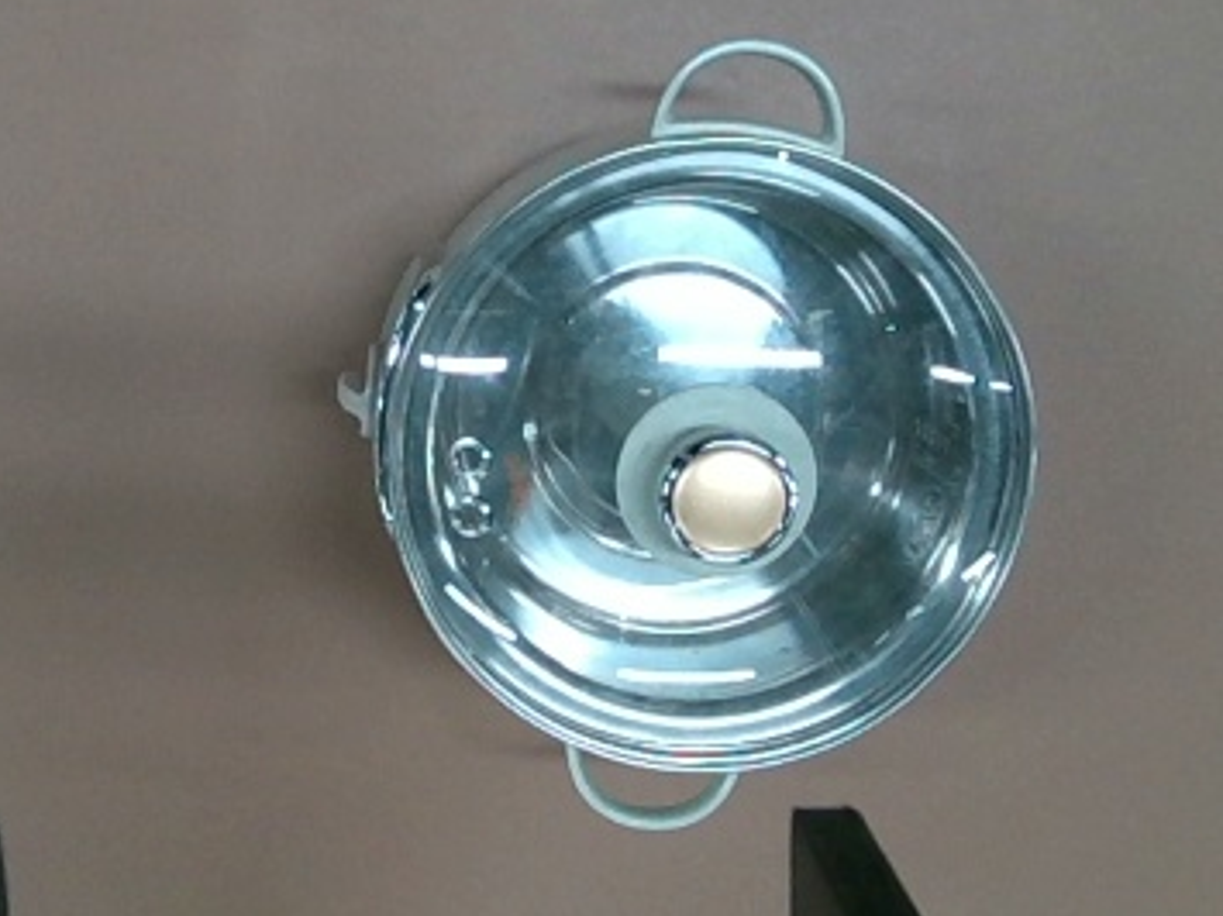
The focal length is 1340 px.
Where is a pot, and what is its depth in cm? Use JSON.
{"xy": [690, 411], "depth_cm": 45.8}
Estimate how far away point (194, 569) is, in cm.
64.0
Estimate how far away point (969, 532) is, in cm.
50.2
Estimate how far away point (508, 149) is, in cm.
61.0
